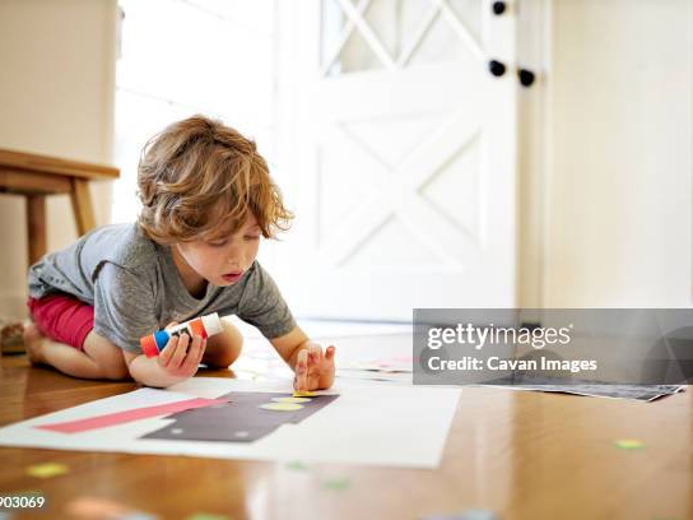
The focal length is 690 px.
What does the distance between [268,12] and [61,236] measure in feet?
4.96

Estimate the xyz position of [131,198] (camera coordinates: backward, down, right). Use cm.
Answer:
(-263, -24, -82)

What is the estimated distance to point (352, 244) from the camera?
268 centimetres

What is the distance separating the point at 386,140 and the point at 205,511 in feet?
7.42

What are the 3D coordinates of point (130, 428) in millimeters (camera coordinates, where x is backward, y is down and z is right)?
(-698, 171, -219)

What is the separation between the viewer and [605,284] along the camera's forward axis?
2.34 metres

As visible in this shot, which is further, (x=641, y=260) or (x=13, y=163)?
(x=641, y=260)

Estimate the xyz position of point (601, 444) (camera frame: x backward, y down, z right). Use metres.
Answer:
(-0.69, 0.18, 0.25)

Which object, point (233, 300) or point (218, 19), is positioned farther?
point (218, 19)

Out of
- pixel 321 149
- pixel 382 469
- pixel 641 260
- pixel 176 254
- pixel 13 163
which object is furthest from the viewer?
pixel 321 149

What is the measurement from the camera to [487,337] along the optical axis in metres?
1.69

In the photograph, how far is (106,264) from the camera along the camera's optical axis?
1.04 meters

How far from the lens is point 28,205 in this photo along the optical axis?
6.43 feet

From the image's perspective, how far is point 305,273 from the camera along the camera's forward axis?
278cm

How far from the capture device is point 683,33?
7.22 feet

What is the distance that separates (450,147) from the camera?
8.19 feet

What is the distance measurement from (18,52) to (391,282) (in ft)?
4.74

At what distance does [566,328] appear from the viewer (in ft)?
6.59

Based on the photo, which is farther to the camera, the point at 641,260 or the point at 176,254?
the point at 641,260

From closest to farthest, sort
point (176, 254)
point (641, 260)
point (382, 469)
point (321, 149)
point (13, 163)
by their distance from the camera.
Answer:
point (382, 469) → point (176, 254) → point (13, 163) → point (641, 260) → point (321, 149)

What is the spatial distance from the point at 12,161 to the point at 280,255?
5.36 ft

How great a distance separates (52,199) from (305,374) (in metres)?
1.51

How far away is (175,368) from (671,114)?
6.37 feet
